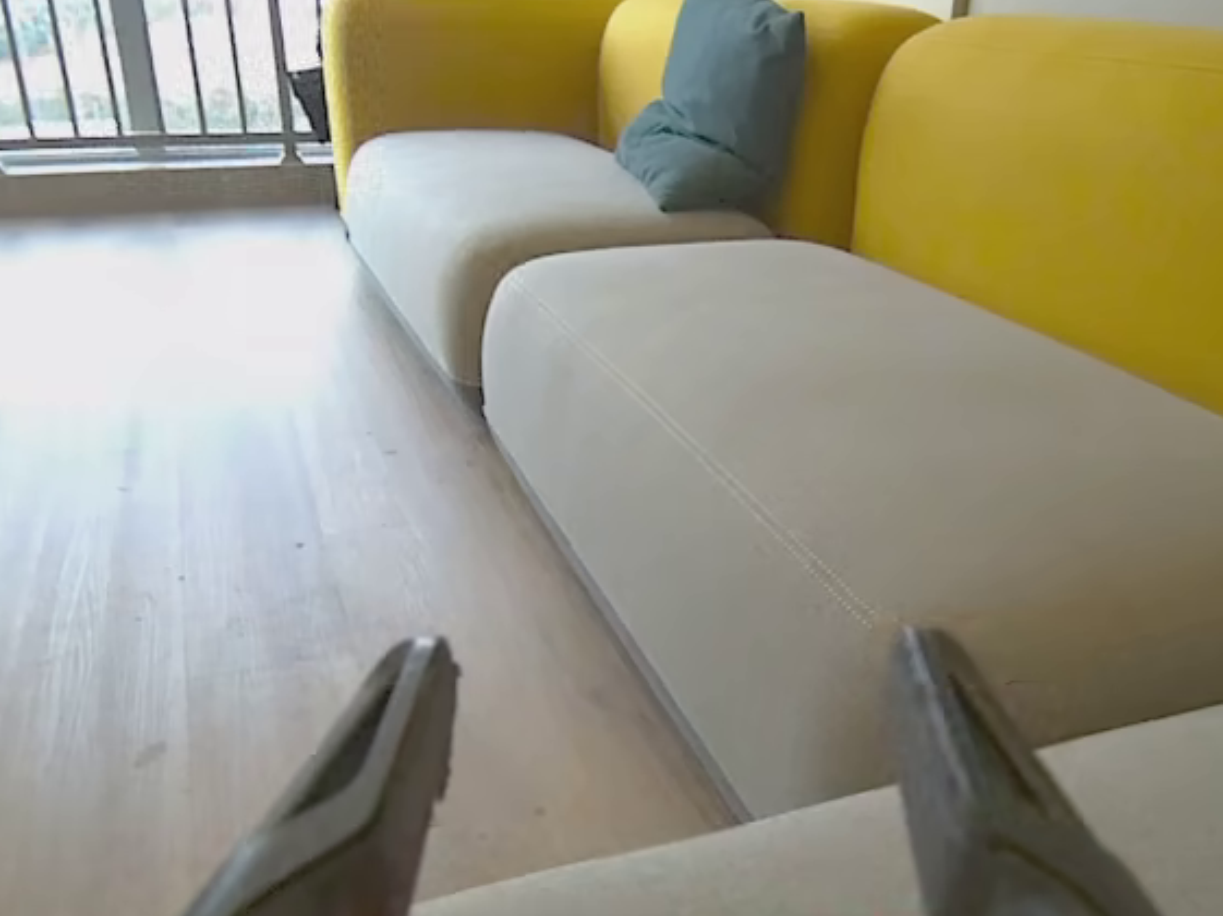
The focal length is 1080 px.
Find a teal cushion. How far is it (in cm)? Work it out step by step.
Pixel: (718, 92)
Endpoints: (677, 213), (777, 2)
Size in the image = sqrt((777 - 677)**2 + (213 - 2)**2) = 233 px
Physical size ~ 35.7 cm
Distance = focal length * physical size / size in the image = 1080 * 35.7 / 233 = 165.5 cm
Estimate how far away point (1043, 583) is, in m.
0.73
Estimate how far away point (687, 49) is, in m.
1.89
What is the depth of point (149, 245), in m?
2.79
